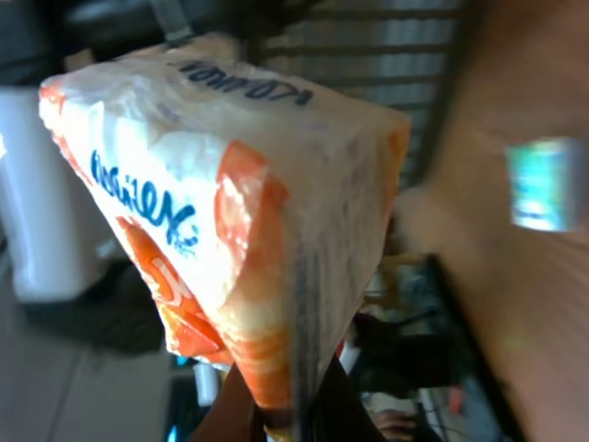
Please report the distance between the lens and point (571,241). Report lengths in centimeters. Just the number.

32.3

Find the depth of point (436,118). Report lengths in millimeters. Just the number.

516

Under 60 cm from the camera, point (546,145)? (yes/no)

yes

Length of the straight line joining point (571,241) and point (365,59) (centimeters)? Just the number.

27.8

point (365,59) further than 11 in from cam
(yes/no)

yes

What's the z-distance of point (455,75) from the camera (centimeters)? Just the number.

48.2

